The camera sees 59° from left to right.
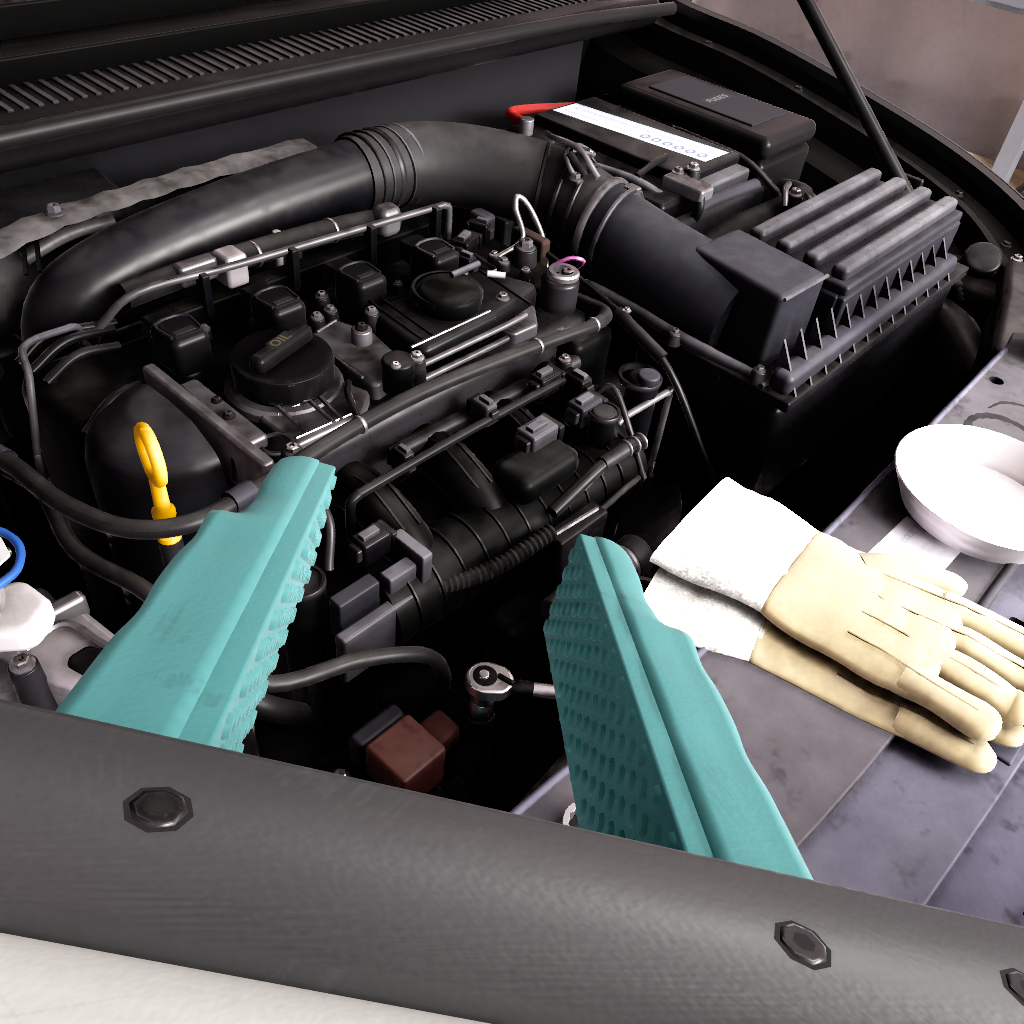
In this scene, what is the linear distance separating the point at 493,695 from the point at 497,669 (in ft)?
0.07

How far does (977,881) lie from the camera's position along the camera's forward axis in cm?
50.9

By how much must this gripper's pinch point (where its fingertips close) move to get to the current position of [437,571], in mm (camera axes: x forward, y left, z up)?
(511, 44, -38)

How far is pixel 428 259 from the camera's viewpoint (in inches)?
33.26

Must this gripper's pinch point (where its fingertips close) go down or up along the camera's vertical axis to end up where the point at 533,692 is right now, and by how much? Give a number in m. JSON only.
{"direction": "down", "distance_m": 0.128}

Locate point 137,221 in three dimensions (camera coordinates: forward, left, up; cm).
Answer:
(78.7, 32.8, 25.4)

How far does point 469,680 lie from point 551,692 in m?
0.06

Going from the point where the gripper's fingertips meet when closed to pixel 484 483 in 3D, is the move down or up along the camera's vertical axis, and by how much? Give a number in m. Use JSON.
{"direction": "up", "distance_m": 0.032}

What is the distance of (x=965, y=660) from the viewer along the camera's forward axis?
1.850 feet

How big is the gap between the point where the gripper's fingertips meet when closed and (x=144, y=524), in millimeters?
419

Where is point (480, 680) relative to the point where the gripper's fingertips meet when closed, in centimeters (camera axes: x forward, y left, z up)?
(48.9, 1.0, -11.8)

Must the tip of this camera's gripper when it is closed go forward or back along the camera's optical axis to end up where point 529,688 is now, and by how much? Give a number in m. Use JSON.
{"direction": "forward", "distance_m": 0.495}

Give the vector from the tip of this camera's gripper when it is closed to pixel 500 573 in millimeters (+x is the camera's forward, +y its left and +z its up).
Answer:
(536, -5, -41)

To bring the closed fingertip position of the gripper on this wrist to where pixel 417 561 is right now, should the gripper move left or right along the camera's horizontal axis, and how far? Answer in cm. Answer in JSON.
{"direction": "left", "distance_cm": 5.7}

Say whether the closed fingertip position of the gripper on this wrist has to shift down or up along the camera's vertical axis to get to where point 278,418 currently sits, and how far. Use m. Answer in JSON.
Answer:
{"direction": "up", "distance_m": 0.081}

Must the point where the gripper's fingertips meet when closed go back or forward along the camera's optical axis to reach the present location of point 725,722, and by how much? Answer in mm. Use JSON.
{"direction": "back", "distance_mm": 59}

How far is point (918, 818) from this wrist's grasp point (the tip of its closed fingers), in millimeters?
450

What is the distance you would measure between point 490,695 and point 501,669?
24mm

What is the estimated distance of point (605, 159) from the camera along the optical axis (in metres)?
1.11

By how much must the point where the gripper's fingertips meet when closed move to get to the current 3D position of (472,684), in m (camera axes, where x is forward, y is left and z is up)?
(0.487, 0.016, -0.121)
